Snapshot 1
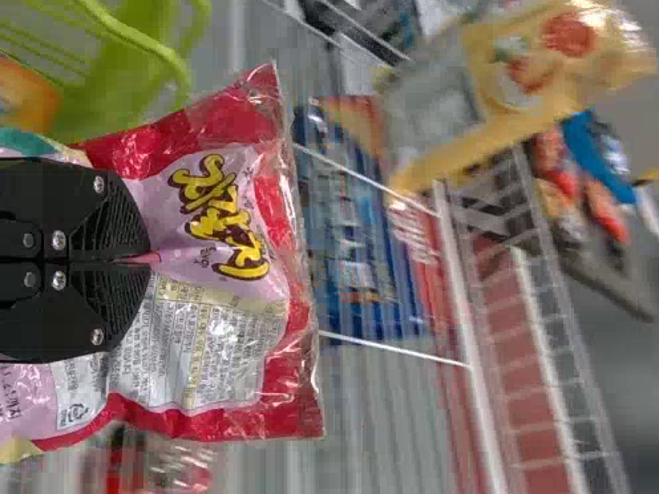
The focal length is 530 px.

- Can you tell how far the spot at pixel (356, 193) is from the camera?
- 52.6 cm
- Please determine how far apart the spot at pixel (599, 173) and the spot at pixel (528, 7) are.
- 127.3 cm
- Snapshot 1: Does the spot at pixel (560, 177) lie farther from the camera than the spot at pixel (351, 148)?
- Yes
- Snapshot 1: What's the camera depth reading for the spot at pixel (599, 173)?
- 153.9 cm
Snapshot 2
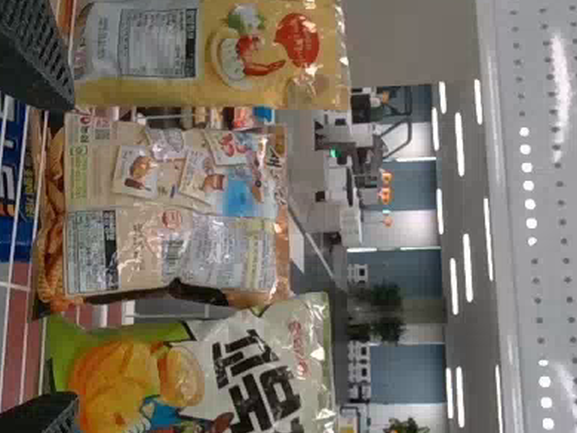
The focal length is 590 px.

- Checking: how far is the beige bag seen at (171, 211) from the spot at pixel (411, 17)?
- 191.2 cm
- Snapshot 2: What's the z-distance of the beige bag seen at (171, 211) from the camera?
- 44.1 cm
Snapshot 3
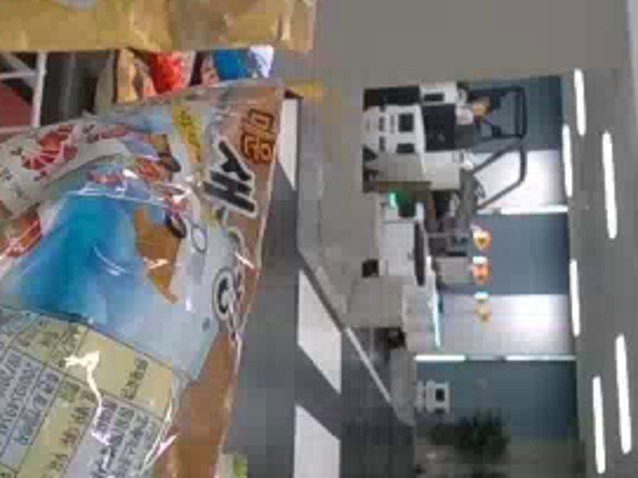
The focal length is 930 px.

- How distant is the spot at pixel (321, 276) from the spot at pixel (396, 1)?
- 400.7 cm
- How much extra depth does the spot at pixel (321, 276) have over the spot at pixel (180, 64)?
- 480.0 cm
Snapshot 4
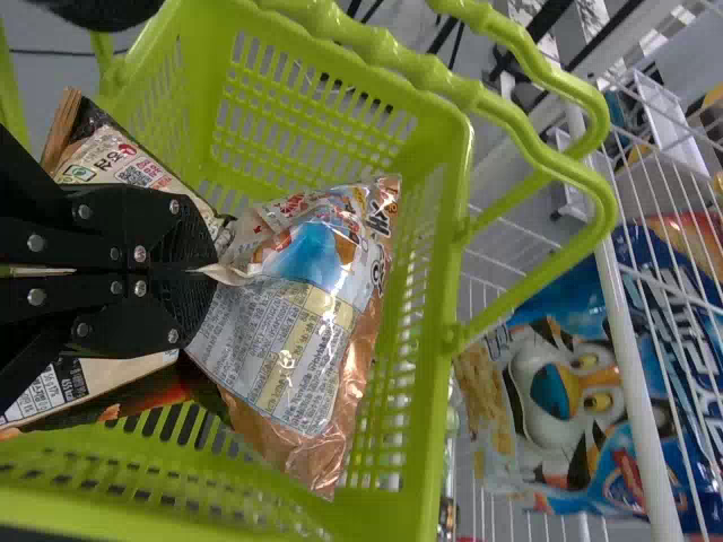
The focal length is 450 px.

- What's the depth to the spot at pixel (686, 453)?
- 34.0 cm
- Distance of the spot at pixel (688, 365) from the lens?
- 36.4 cm
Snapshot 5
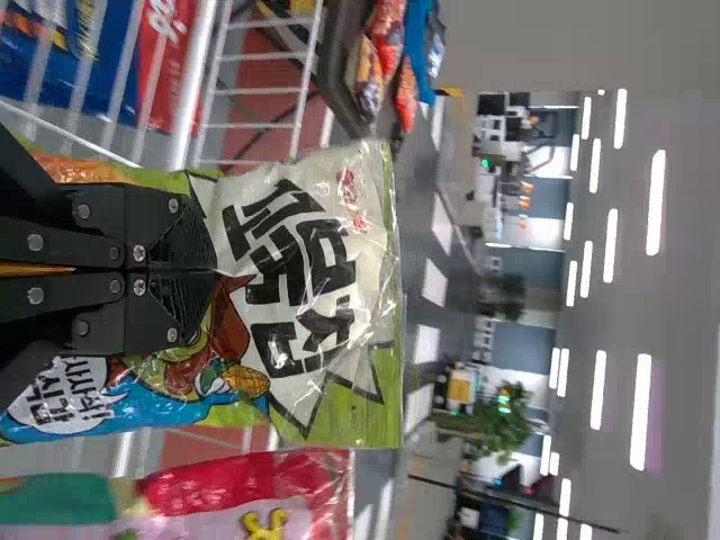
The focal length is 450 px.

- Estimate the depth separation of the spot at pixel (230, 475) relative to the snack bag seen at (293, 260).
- 7.2 cm
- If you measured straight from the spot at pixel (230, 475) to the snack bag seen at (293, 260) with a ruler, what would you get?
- 14.9 cm
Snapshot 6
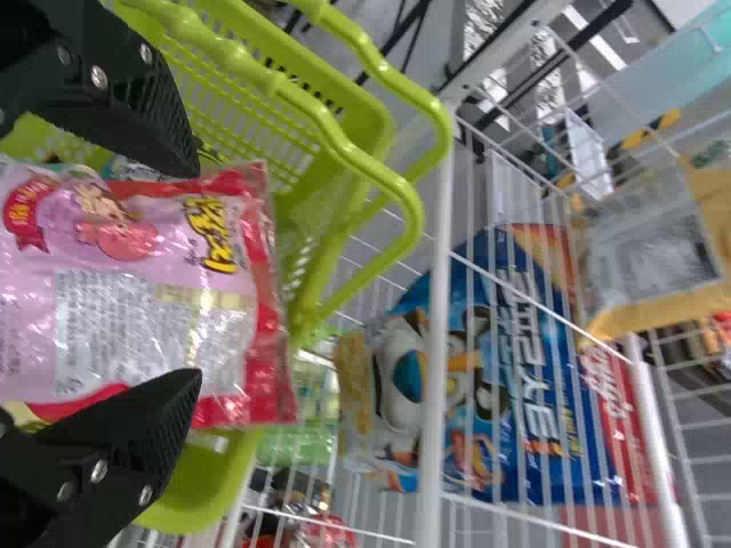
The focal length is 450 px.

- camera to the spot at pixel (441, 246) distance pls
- 32.1 cm
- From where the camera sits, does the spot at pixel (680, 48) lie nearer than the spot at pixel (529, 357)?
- No
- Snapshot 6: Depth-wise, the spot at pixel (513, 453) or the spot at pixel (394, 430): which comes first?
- The spot at pixel (513, 453)
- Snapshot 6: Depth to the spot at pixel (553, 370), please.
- 40.9 cm
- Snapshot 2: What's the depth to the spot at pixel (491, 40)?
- 51.7 cm
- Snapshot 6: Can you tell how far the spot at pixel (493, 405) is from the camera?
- 40.4 cm
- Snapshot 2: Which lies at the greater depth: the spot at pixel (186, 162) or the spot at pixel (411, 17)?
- The spot at pixel (411, 17)
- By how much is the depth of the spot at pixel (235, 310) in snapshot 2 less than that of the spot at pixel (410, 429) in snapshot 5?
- 507.2 cm
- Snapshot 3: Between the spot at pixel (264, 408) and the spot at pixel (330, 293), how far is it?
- 160.2 cm
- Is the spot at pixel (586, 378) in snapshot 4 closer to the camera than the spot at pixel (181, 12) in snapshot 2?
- Yes
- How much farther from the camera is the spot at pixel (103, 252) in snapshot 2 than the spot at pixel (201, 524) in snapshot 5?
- 19.4 cm
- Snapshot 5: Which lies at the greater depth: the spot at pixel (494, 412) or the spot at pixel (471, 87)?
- The spot at pixel (494, 412)
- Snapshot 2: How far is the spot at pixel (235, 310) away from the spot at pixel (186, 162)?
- 13.0 cm
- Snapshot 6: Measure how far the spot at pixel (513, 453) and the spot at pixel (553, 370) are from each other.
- 8.4 cm
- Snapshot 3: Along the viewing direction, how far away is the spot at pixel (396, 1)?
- 216.2 cm
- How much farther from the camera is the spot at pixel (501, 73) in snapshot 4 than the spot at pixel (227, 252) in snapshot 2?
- 200.9 cm
